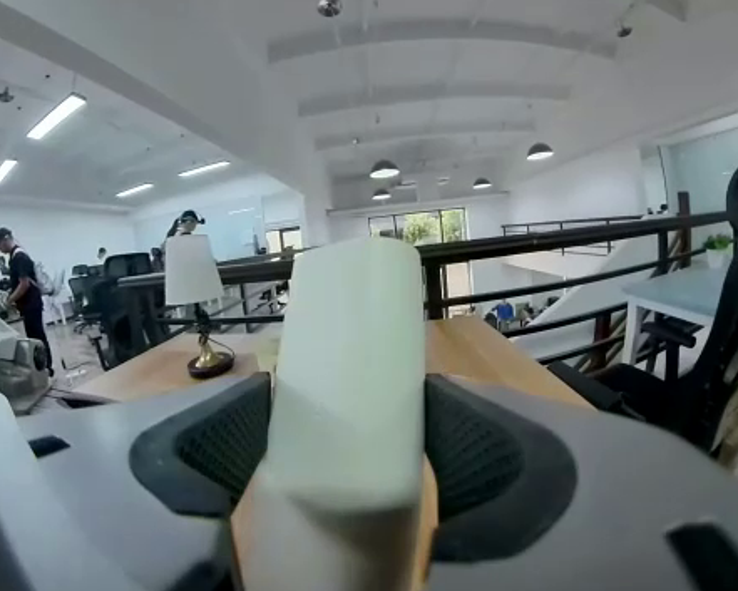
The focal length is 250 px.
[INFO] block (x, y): [342, 387]
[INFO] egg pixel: Not in this picture
